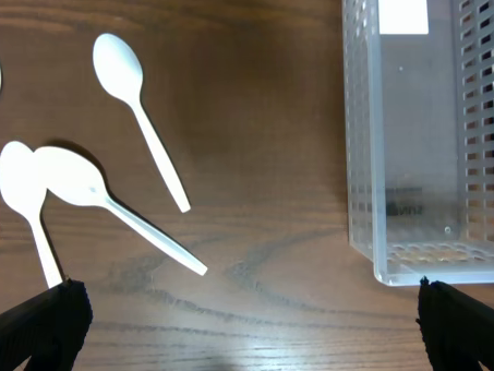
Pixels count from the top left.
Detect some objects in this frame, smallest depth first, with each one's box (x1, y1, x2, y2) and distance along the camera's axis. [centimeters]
- white plastic spoon: [34, 146, 207, 275], 29.3 cm
- white plastic spoon: [93, 34, 190, 213], 30.2 cm

